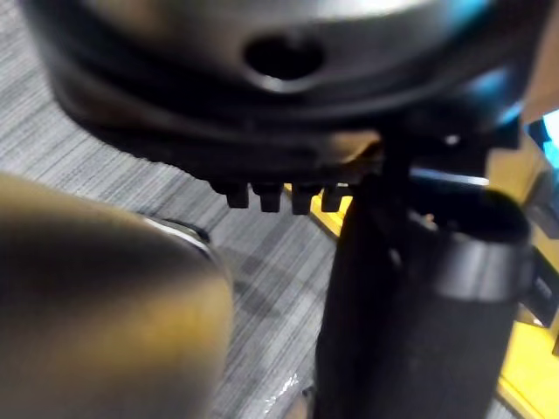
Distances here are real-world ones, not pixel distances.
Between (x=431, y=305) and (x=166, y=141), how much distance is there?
0.06 m

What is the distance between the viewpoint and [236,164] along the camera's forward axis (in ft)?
0.23

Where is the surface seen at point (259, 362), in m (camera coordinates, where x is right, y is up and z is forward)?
(-0.070, -0.320, 0.600)

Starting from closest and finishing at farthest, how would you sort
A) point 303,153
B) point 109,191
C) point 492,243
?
point 492,243 → point 303,153 → point 109,191

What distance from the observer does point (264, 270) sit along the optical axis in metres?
0.62

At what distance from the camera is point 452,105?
0.06 m

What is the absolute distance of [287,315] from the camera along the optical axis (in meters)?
0.63

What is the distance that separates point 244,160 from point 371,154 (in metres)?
0.03

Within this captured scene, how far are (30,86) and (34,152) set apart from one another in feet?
0.48

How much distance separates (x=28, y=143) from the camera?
529 mm

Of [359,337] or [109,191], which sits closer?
[359,337]

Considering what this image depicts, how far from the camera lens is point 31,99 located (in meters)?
0.54

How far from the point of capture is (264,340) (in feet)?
2.00

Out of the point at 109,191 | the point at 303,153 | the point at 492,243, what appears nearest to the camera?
the point at 492,243

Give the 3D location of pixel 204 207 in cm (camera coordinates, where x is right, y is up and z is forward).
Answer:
(-19.6, 3.8, 59.6)

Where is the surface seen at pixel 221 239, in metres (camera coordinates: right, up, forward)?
(-0.160, -0.036, 0.601)

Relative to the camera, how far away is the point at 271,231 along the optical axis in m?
0.64

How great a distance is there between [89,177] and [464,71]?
26.65 inches

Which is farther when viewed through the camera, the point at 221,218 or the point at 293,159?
the point at 221,218

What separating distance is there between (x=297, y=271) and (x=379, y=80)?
61.8cm

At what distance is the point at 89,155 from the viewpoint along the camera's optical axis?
54.9cm

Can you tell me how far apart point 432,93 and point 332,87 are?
0.02 metres

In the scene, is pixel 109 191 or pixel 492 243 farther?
pixel 109 191
